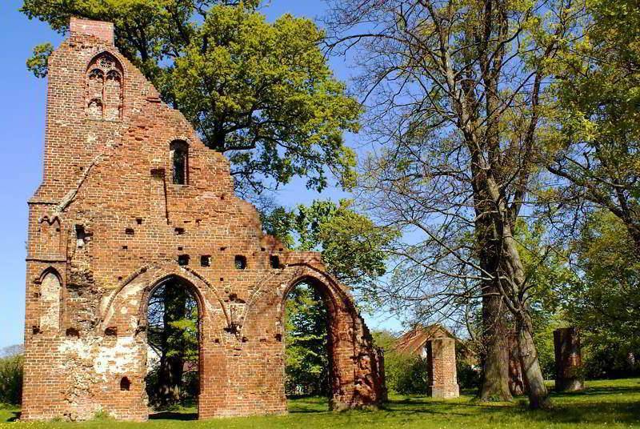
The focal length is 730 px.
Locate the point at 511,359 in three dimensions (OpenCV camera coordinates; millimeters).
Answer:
(6682, 5064, 25406)

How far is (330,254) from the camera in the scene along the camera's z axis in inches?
977

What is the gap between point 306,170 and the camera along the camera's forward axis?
26.2 metres

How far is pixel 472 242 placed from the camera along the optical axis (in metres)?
16.8

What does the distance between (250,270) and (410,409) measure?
5.20 m

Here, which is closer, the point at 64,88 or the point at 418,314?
the point at 418,314

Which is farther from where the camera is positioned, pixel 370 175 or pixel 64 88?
pixel 64 88

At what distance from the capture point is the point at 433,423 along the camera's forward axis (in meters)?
14.0

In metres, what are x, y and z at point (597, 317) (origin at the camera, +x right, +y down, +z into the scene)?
(5.32, 1.97, 13.98)

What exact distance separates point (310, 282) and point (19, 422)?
24.7 ft

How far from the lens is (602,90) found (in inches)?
531

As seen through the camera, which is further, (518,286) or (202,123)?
(202,123)

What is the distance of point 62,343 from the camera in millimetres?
16766

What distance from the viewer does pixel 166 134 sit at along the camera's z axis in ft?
61.1

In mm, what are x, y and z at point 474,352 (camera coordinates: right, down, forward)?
(5288, 4739, 25016)

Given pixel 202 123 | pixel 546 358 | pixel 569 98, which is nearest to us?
pixel 569 98

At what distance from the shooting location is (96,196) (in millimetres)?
17719

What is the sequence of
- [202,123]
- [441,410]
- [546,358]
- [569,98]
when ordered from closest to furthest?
[569,98], [441,410], [202,123], [546,358]

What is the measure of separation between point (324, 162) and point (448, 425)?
13720 mm

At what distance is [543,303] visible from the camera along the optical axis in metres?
14.9

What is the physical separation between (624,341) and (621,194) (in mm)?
3026

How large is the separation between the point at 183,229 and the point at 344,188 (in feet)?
25.6

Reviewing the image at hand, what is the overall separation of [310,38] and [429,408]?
1331cm
